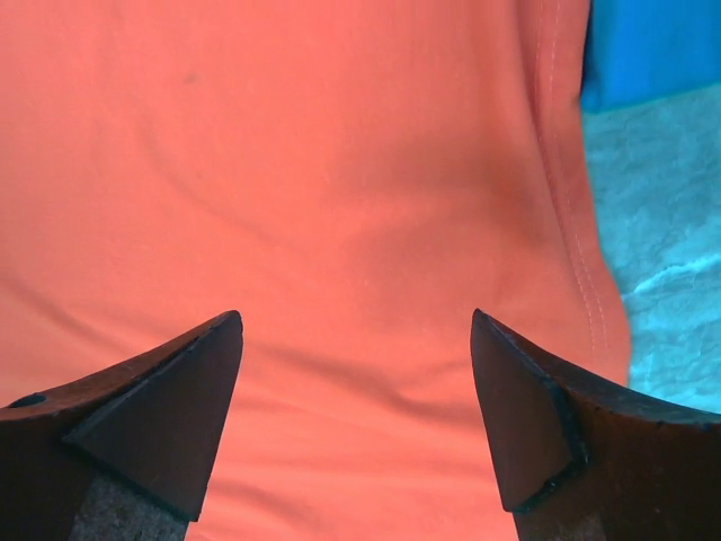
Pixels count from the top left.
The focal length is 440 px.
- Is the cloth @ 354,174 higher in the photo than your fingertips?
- Yes.
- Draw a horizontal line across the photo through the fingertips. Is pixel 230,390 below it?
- Yes.
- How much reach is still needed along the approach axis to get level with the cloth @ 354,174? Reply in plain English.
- That'd be 3.2 inches.
